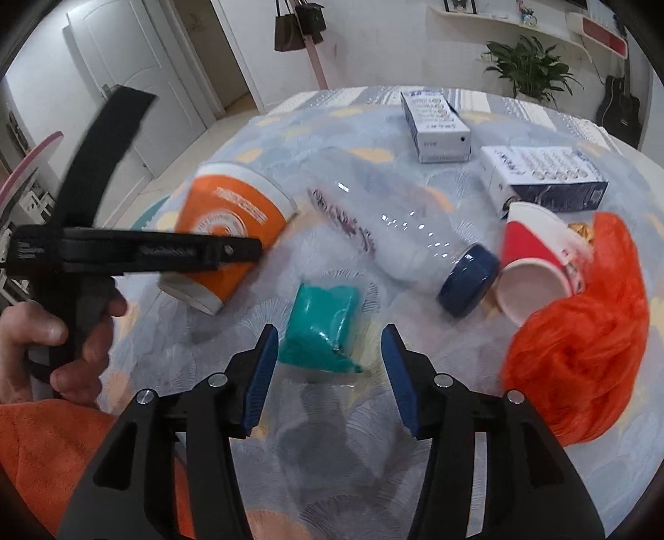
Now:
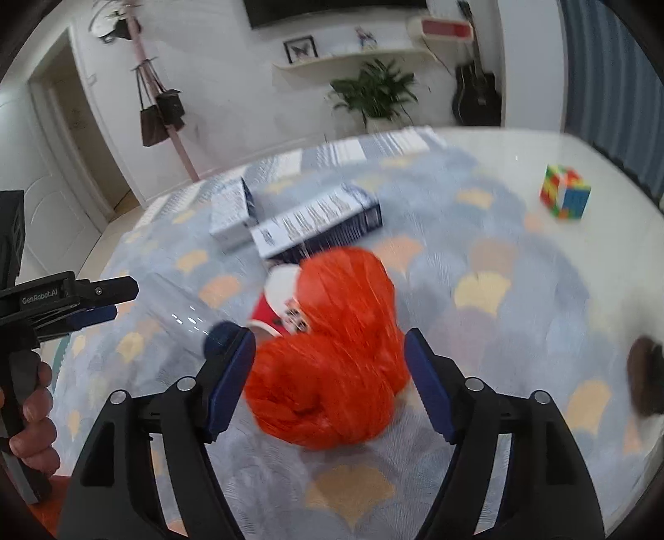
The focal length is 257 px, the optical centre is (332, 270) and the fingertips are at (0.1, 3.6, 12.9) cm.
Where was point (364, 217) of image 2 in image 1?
[593, 190]
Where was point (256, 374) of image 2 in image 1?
[572, 335]
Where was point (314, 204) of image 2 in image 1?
[548, 153]
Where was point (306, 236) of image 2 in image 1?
[553, 183]
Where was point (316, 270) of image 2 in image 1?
[612, 233]
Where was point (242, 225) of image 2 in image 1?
[459, 138]
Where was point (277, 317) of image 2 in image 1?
[562, 265]
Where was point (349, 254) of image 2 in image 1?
[624, 229]
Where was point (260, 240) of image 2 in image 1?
[500, 163]
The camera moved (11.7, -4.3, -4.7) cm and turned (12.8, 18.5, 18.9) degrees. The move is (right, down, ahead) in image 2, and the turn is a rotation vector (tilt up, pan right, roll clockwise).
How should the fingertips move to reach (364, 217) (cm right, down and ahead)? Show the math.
In image 1: (593, 190)
Lens distortion: too large to triangulate
Estimated depth ≈ 25.5 cm
Right of the camera = (x - centre x) * depth / focal length = (364 - 332) * 25.5 / 257 = 3.2 cm
Down from the camera = (y - centre y) * depth / focal length = (217 - 270) * 25.5 / 257 = -5.3 cm
From the fingertips = (right, down, depth) - fingertips = (3.2, -5.3, 25.5) - (0.1, 3.6, 12.9) = (3.1, -8.9, 12.6) cm
Would the fingertips close on that exact spot? no
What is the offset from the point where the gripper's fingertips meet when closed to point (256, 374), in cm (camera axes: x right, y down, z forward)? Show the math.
In image 1: (572, 335)
Lens distortion: too large to triangulate
Estimated depth ≈ 12.6 cm
Right of the camera ≈ -4.1 cm
Down from the camera ≈ 5.6 cm
From the fingertips = (right, down, depth) - fingertips = (-4.1, 5.6, 12.6) - (0.1, 3.6, 12.9) = (-4.2, 2.0, -0.3) cm
Would the fingertips close on that exact spot? maybe
